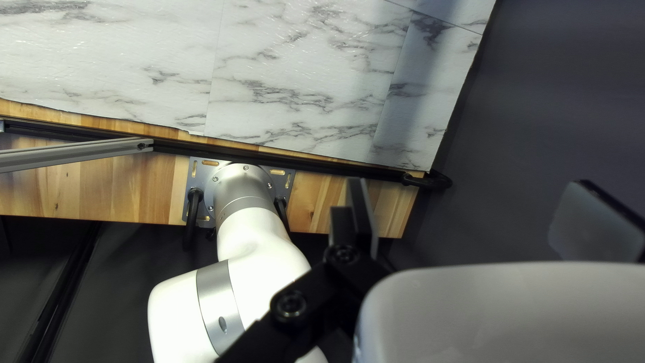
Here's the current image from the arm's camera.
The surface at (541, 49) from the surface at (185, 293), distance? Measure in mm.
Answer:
640
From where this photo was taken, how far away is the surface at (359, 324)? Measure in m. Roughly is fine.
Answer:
0.07
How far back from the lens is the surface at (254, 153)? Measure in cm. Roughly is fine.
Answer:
62
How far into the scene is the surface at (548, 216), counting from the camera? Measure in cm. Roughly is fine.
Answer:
54
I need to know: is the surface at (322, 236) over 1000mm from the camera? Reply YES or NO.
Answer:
NO
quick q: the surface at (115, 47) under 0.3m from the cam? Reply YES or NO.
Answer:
NO
